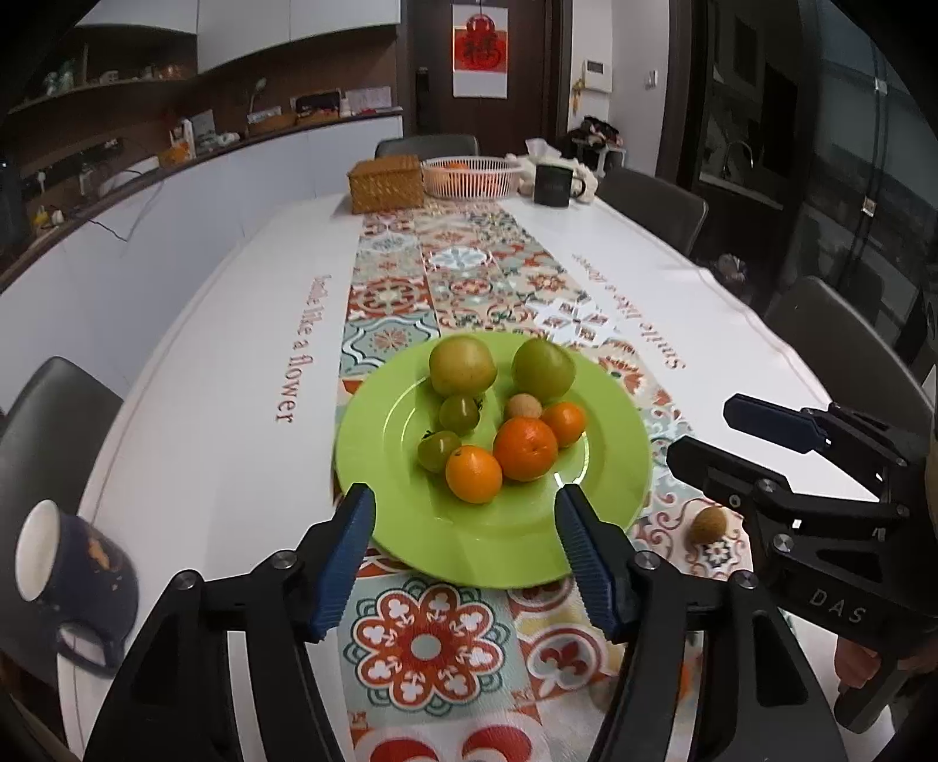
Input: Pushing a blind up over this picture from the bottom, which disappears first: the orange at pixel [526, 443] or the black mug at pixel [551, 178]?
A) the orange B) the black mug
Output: A) the orange
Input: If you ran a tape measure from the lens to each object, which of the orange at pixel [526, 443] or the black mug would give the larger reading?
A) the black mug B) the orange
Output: A) the black mug
